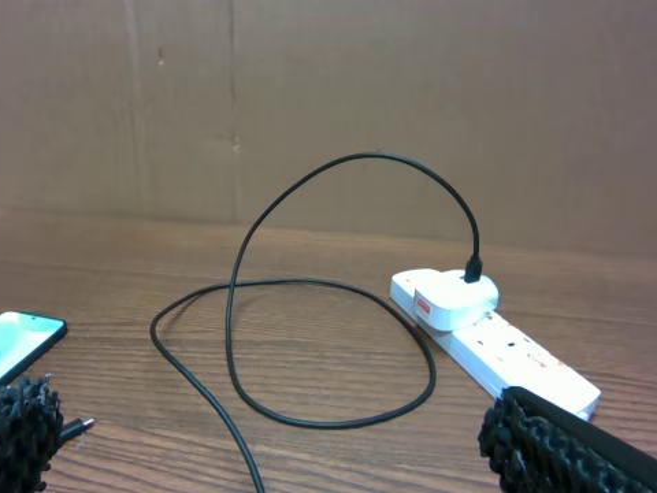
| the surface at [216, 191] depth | 62.5 cm |
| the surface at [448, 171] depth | 59.4 cm |
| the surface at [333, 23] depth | 53.1 cm |
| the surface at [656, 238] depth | 61.1 cm |
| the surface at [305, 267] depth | 53.5 cm |
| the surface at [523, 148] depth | 57.6 cm |
